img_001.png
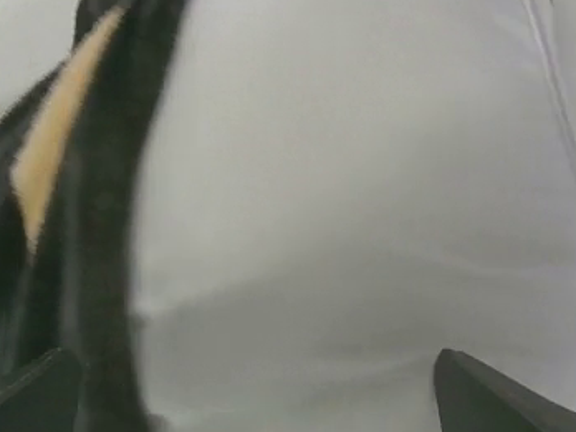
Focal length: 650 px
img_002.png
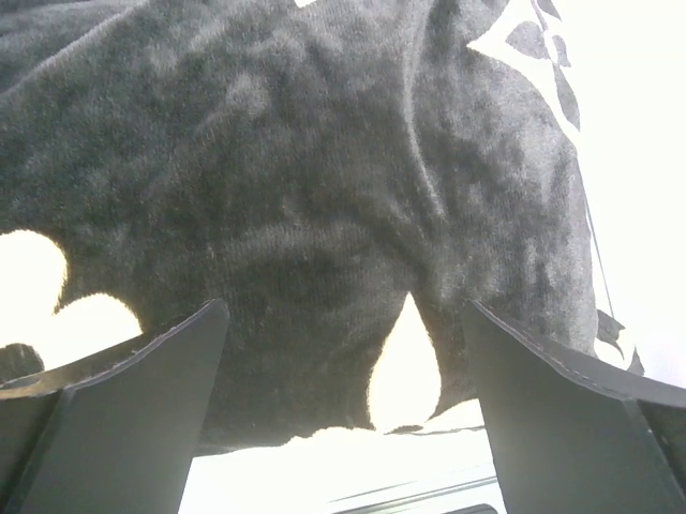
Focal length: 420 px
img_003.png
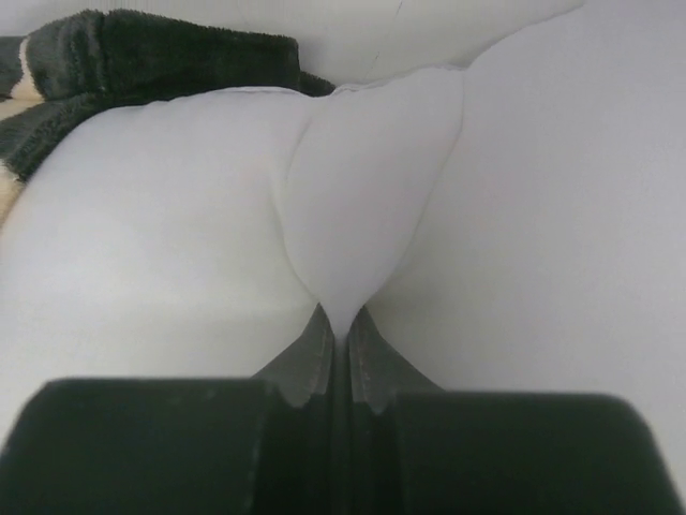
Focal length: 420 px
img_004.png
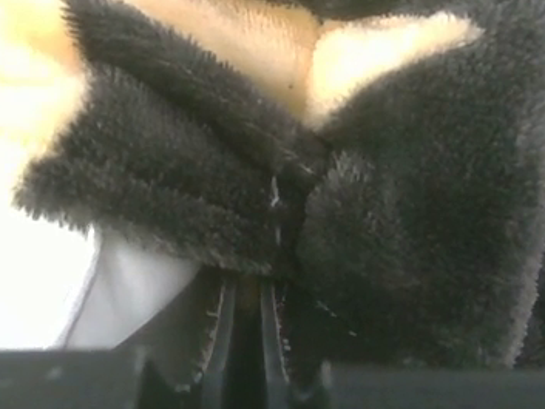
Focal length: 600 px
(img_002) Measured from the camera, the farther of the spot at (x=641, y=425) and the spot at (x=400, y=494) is the spot at (x=400, y=494).
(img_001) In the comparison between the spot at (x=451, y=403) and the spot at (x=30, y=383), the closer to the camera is the spot at (x=30, y=383).
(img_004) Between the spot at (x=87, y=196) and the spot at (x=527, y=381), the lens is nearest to the spot at (x=527, y=381).
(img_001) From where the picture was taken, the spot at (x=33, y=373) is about 119 mm away.
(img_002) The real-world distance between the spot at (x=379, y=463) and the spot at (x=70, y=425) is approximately 344 mm.
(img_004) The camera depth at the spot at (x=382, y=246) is 122 mm.
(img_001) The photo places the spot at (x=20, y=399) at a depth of 109 mm.
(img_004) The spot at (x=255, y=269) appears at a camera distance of 124 mm.
